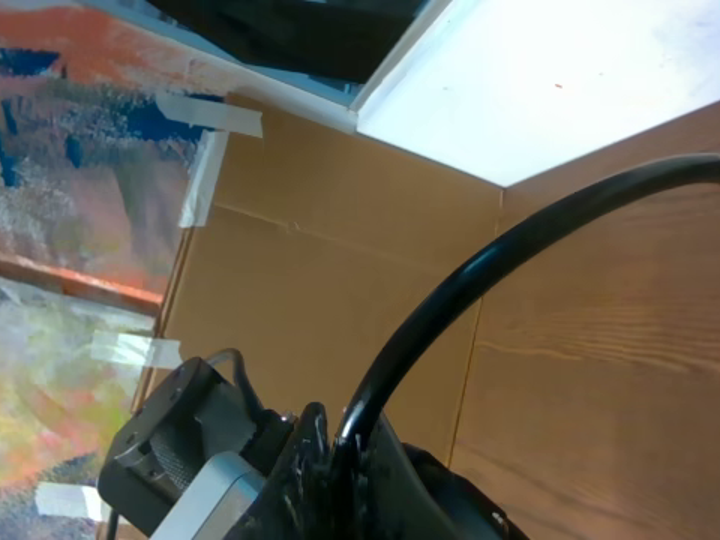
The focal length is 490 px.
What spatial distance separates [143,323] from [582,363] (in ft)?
2.27

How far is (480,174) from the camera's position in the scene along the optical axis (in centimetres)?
103.2

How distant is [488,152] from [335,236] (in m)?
0.33

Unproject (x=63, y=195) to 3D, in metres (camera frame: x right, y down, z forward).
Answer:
(-0.482, -0.121, 0.759)

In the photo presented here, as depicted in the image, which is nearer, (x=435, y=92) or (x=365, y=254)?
(x=435, y=92)

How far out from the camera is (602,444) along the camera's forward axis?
663mm

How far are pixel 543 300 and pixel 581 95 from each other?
333 millimetres

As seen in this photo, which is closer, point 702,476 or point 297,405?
point 702,476

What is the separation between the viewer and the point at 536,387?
809 millimetres

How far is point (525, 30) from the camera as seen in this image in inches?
24.23

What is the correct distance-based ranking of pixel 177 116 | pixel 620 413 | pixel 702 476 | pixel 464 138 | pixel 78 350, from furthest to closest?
pixel 464 138, pixel 177 116, pixel 78 350, pixel 620 413, pixel 702 476

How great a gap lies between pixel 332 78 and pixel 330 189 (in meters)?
0.21

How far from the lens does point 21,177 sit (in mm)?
740

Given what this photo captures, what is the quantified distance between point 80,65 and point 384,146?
56.0 centimetres

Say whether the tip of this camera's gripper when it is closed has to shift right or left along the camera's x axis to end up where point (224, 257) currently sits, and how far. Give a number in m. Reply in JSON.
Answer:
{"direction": "left", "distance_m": 0.232}

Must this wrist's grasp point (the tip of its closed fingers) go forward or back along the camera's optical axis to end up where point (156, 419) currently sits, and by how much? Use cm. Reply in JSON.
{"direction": "forward", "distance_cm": 11.2}

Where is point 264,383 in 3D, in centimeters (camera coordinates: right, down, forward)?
(-16.8, 19.9, 85.0)

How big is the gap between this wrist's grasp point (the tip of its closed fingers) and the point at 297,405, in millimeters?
812

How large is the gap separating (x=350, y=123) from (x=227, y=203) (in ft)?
0.94

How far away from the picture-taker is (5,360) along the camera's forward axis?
716 millimetres

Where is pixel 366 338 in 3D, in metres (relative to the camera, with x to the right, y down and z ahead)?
(0.012, 0.130, 0.932)

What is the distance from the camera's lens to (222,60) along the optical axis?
0.87 meters

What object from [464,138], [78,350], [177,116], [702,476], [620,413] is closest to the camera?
[702,476]

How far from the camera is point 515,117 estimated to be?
2.628 ft

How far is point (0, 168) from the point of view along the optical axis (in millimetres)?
731

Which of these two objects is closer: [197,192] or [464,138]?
[197,192]

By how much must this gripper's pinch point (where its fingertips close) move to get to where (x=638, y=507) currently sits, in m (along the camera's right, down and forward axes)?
(0.335, 0.247, 0.499)
